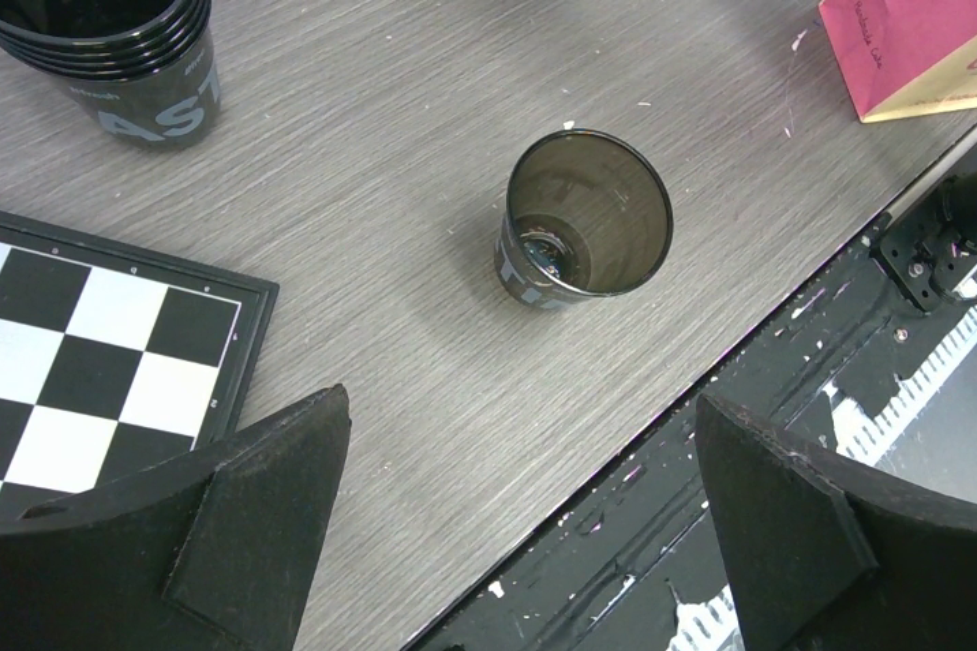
Prompt: By how much, and which way, is the chessboard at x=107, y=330 off to the side of the gripper?
A) right: 20.6 cm B) left: 20.6 cm
Response: B) left: 20.6 cm

Prompt: How far ahead of the fingertips, along the gripper's axis, is the cup at x=588, y=225?
A) 42.3 cm B) 9.2 cm C) 4.3 cm D) 19.7 cm
Response: D) 19.7 cm

Prompt: Whether the cup at x=588, y=225 is to the gripper's right.
A) Yes B) No
Response: A) Yes

